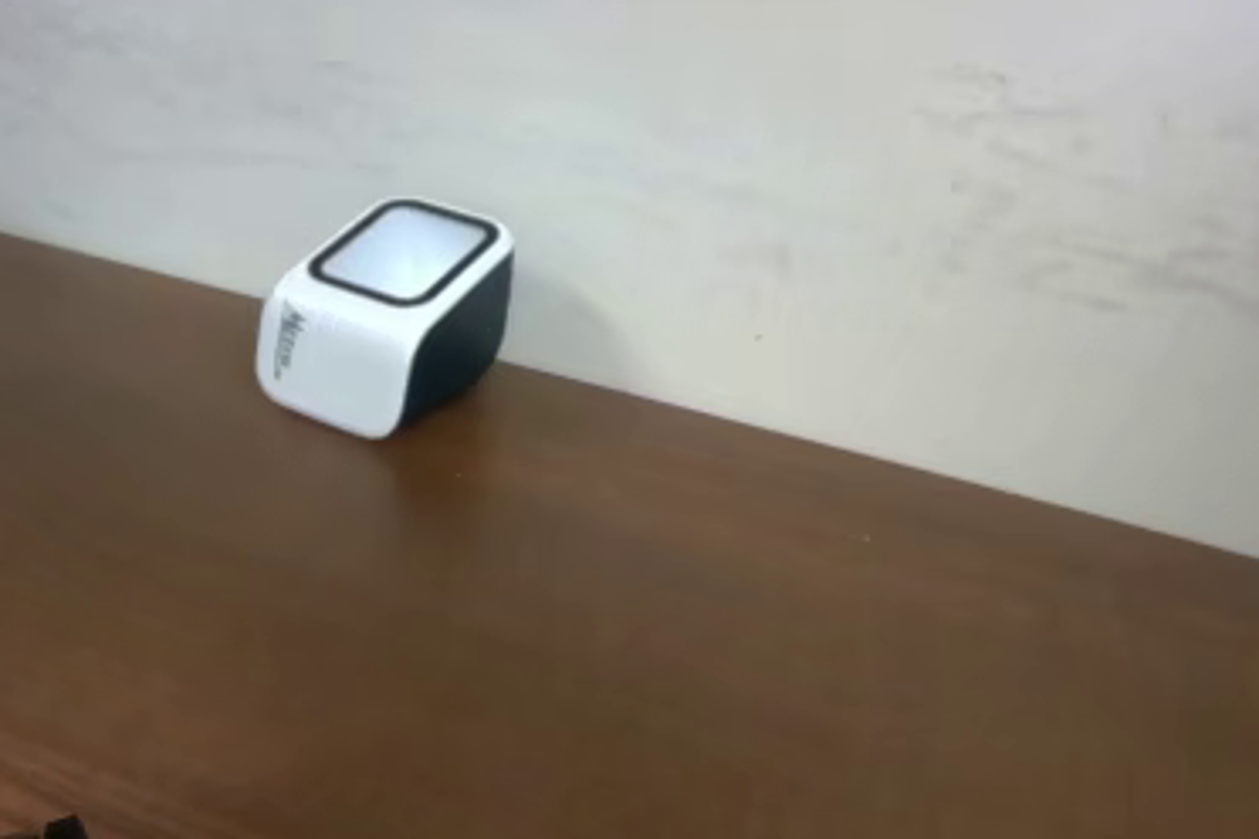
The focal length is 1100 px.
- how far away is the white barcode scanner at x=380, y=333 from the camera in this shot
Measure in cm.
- 52.5 cm
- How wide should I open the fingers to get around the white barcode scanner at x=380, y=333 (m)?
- 0.121 m
